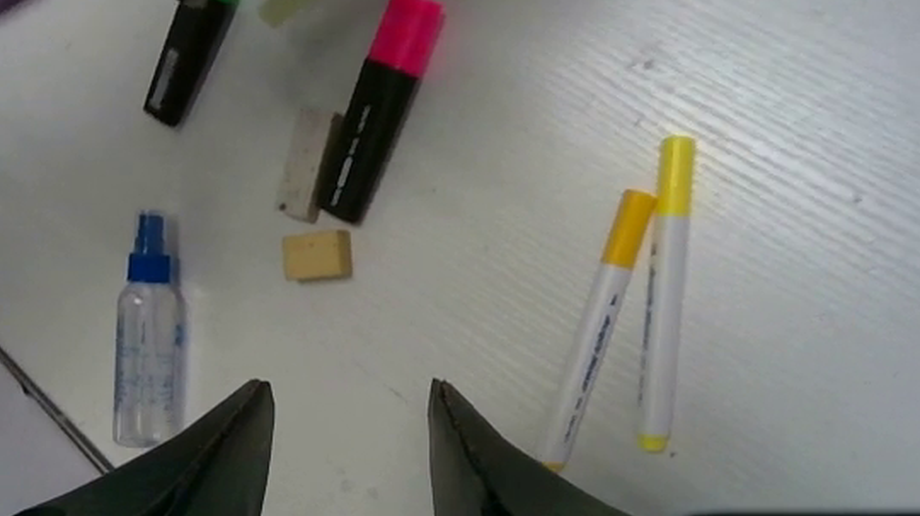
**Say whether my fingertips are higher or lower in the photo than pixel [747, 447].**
Higher.

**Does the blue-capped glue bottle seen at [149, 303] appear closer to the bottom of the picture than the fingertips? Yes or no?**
No.

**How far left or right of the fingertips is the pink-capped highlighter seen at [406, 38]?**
Right by 0.7 inches.

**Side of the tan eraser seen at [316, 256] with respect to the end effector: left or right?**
Left.

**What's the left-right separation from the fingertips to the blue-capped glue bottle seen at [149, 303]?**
Left by 4.7 inches.

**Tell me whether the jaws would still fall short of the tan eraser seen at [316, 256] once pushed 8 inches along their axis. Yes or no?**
No.

